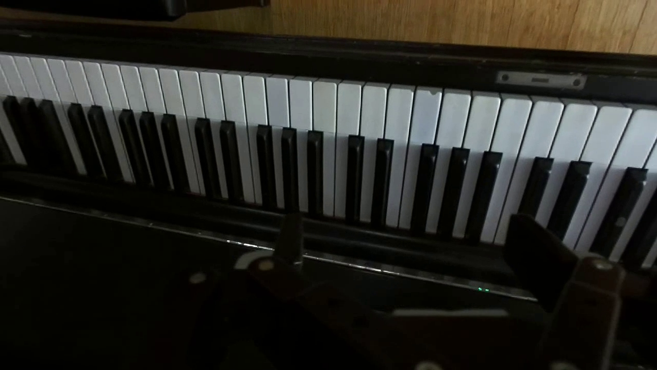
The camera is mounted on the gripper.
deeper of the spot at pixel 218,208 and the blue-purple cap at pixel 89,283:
not in frame
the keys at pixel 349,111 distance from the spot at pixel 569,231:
23.1 centimetres
